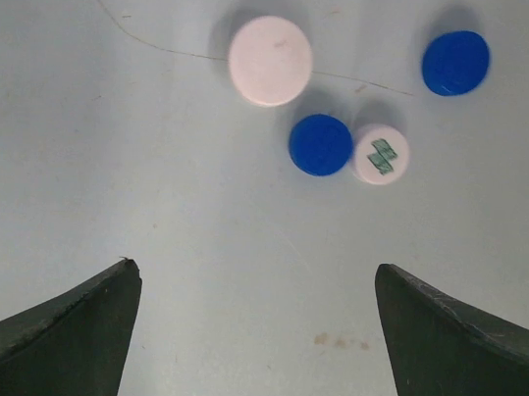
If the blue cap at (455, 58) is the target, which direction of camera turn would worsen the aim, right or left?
Left
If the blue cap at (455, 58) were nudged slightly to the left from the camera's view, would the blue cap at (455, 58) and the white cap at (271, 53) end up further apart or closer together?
Closer together
